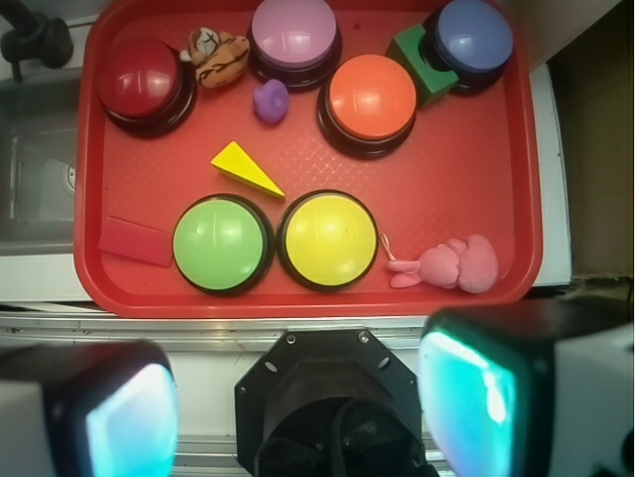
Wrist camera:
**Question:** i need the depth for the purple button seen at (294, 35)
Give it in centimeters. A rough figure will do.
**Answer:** about 26cm

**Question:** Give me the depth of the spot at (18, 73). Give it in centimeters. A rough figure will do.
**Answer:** about 29cm

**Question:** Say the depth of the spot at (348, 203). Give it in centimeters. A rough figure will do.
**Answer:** about 26cm

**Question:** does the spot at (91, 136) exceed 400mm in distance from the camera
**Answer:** no

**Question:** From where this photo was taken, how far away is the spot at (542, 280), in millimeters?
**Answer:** about 302mm

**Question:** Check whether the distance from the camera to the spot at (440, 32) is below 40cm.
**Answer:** yes

